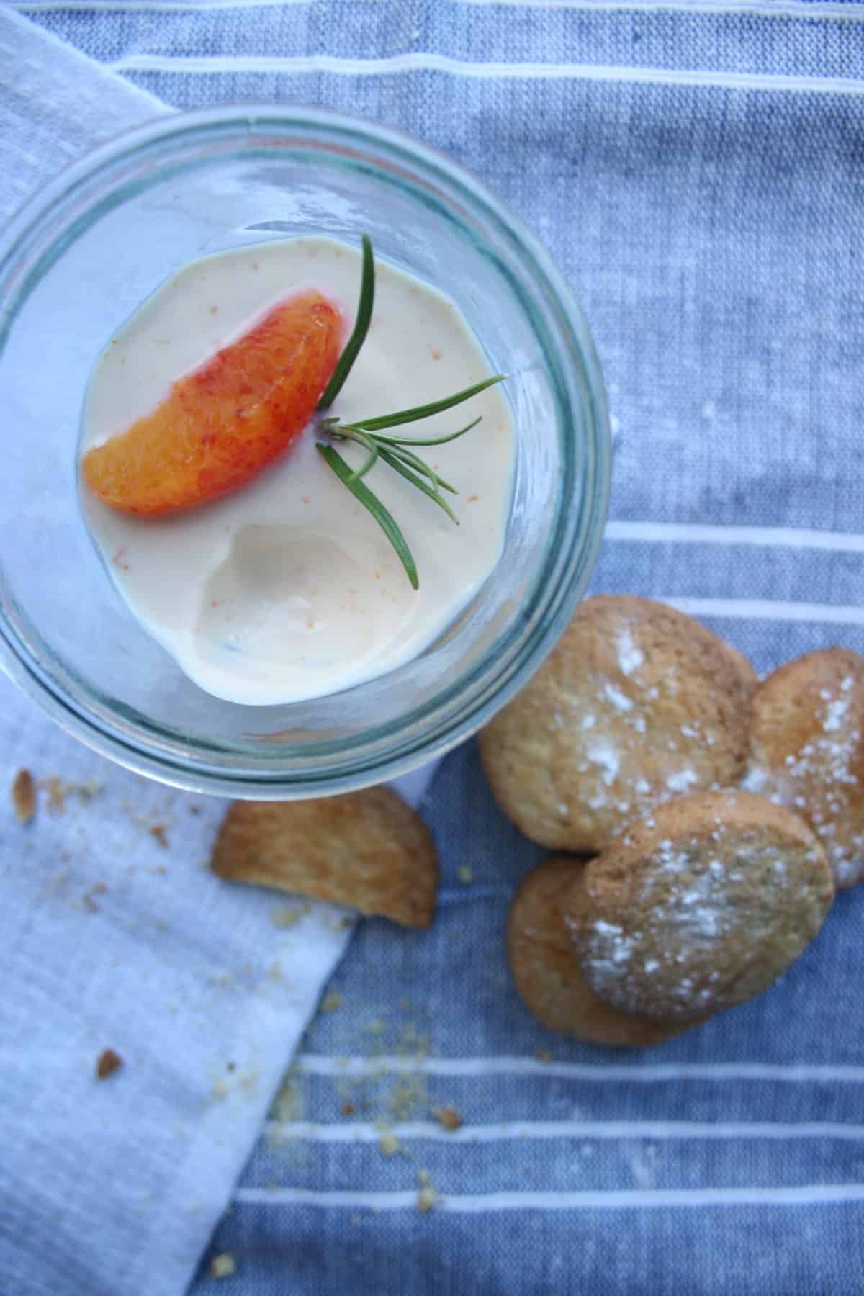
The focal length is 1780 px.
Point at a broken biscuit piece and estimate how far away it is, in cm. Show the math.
Pixel: (335, 853)
Endpoints: (220, 832), (435, 868)
Size in pixels = sqrt((435 - 220)^2 + (868 - 832)^2) = 218 px
Real size: about 4.4 cm
Distance from the camera = focal length * real size / size in pixels = 1780 * 4.4 / 218 = 35.9 cm
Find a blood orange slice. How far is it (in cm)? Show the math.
Pixel: (222, 415)
Endpoints: (108, 503), (341, 319)
Size in pixels = sqrt((341 - 108)^2 + (503 - 319)^2) = 297 px
Real size: about 4.7 cm
Distance from the camera = focal length * real size / size in pixels = 1780 * 4.7 / 297 = 28.2 cm
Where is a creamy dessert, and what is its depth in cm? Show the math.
Pixel: (290, 513)
Endpoints: (279, 241), (302, 696)
Size in pixels = sqrt((302 - 279)^2 + (696 - 241)^2) = 456 px
Real size: about 7.4 cm
Distance from the camera = focal length * real size / size in pixels = 1780 * 7.4 / 456 = 28.9 cm
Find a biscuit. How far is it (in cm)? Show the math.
Pixel: (618, 725)
Endpoints: (502, 808), (727, 644)
Size in pixels = sqrt((727 - 502)^2 + (808 - 644)^2) = 278 px
Real size: about 5.3 cm
Distance from the camera = focal length * real size / size in pixels = 1780 * 5.3 / 278 = 33.9 cm
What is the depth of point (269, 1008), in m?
0.36
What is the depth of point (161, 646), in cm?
29.2
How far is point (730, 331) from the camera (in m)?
0.36
